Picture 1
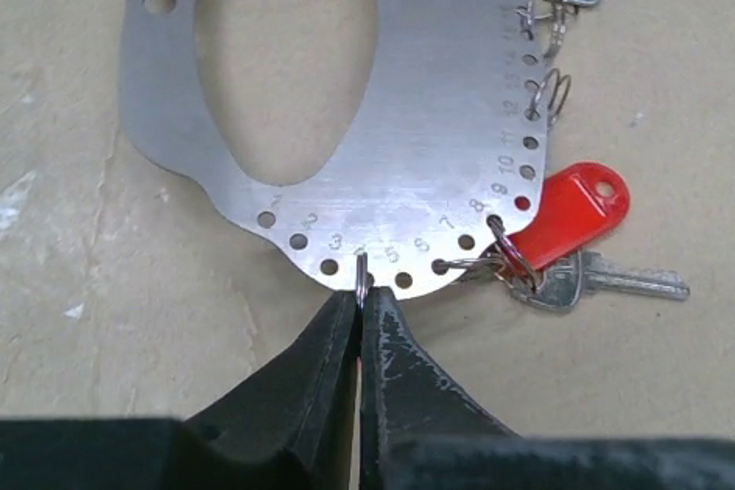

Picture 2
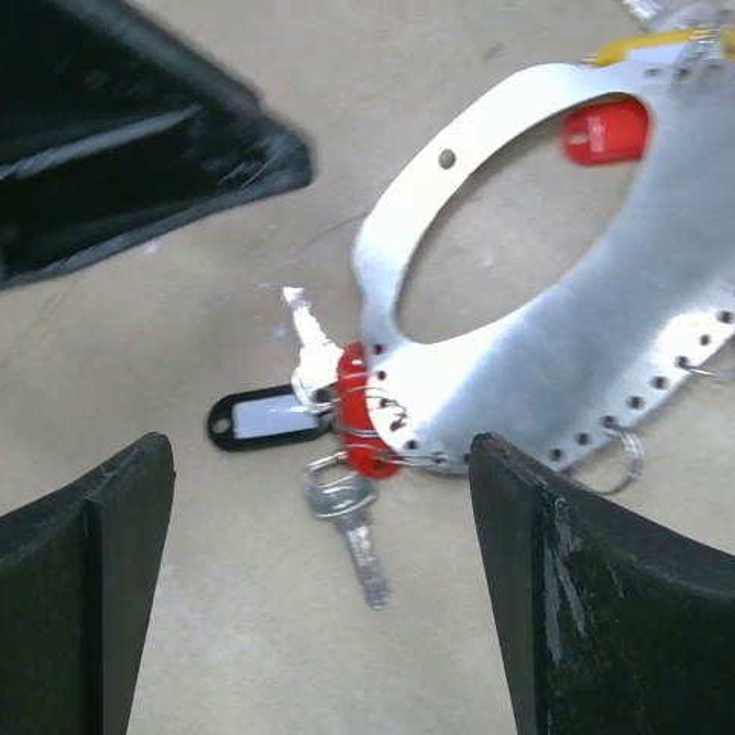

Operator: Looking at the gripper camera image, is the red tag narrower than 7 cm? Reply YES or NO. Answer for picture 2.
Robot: YES
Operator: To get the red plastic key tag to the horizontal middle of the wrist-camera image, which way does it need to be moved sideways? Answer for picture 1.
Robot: left
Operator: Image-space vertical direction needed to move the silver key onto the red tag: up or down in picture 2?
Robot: up
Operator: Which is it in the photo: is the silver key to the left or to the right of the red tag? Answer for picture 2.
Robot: left
